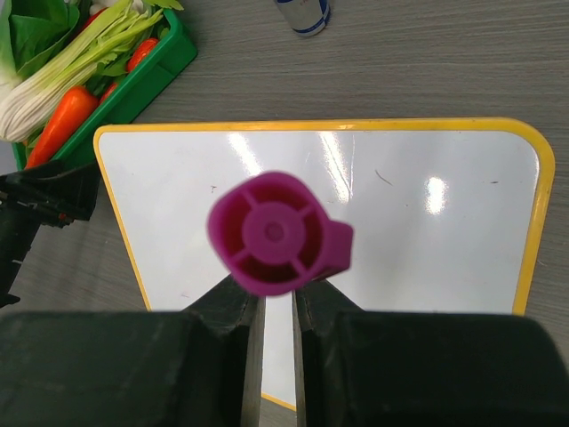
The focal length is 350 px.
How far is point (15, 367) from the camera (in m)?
0.031
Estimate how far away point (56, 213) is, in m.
0.439
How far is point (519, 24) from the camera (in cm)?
33.0
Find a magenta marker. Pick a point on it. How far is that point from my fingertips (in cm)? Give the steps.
Where the fingertips would meet: at (279, 255), depth ≈ 14.9 cm
Magenta marker: at (273, 235), depth ≈ 6.5 cm
Forward = object depth - fingertip depth = 6.5 - 14.9 = -8.4 cm
Right of the fingertips ≈ 0.0 cm
Down from the fingertips ≈ -1.4 cm
Total distance = sqrt(forward^2 + right^2 + down^2) = sqrt((-8.4)^2 + 0.0^2 + (-1.4)^2) = 8.5 cm
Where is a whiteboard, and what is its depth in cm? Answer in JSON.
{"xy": [441, 197], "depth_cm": 19.0}
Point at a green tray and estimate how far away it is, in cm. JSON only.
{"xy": [174, 52], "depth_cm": 48.4}
